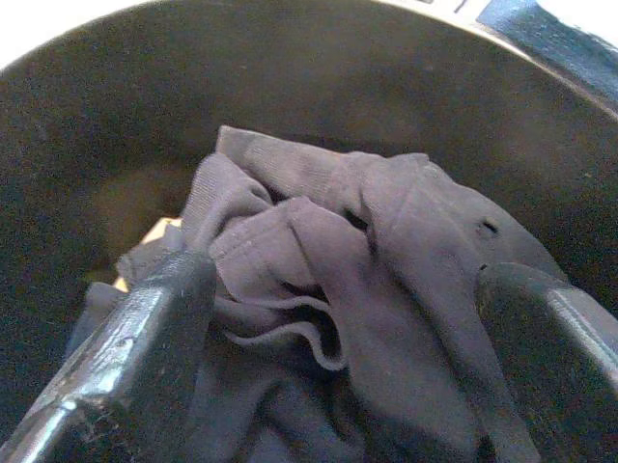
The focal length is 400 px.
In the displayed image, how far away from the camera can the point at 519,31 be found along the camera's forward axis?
19.1cm

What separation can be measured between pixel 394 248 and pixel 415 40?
0.114m

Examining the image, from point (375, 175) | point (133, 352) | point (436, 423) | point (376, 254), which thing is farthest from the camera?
point (375, 175)

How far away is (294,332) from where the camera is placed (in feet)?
0.464

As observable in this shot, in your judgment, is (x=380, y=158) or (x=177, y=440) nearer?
(x=177, y=440)

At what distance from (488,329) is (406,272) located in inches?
2.43

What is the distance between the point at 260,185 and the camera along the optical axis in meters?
0.217

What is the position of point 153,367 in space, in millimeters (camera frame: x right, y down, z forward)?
(-26, 23, 63)

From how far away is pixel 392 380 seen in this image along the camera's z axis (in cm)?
13.7

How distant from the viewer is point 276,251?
0.584 feet

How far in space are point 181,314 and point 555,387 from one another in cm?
7.0

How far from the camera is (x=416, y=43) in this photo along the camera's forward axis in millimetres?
204

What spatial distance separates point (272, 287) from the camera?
169 millimetres

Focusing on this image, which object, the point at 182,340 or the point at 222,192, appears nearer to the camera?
the point at 182,340

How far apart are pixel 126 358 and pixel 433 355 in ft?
0.366

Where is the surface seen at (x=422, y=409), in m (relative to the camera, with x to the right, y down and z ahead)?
(0.038, 0.062, 0.131)

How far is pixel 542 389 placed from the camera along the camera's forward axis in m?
0.074

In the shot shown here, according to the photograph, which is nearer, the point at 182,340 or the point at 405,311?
the point at 182,340

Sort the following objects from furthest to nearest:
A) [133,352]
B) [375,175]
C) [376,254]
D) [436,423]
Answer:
[375,175]
[376,254]
[436,423]
[133,352]

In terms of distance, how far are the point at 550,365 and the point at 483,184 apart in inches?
6.93

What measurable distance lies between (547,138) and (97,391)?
0.723 feet

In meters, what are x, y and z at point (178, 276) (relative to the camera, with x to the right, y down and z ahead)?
(-0.027, 0.010, 0.080)

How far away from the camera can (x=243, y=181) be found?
0.701 ft
